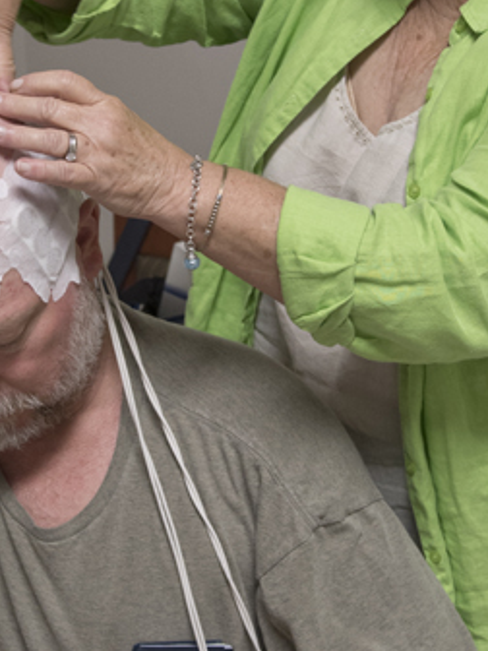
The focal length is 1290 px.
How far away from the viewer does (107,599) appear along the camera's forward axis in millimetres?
1238

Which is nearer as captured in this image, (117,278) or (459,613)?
(459,613)

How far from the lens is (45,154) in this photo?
1.06 m

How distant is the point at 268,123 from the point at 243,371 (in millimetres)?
299

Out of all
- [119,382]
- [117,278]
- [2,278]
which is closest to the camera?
[2,278]

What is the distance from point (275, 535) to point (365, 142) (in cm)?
42

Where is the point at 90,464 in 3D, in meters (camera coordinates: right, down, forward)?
(-0.15, 0.13, 1.26)

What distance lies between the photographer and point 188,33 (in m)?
1.54

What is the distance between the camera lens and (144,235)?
6.69 ft

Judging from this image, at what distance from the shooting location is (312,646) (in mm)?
1206

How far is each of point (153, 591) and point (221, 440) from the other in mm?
159

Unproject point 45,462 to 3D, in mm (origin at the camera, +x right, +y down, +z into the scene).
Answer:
(-194, 133, 1262)

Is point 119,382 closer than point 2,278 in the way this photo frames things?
No

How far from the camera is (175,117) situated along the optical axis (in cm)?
253

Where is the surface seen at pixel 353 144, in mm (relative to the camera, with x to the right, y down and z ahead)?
(116, -191, 1355)

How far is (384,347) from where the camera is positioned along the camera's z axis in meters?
1.15

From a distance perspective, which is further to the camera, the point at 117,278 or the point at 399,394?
the point at 117,278

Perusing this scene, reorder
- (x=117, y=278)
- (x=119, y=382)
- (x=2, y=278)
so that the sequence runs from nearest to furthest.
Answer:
(x=2, y=278) < (x=119, y=382) < (x=117, y=278)

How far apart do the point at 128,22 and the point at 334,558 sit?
64 cm

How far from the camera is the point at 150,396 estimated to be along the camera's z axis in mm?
1229

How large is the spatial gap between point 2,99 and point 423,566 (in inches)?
23.4

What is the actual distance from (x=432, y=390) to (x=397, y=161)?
0.23 m

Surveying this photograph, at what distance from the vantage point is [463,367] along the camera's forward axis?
4.18 feet
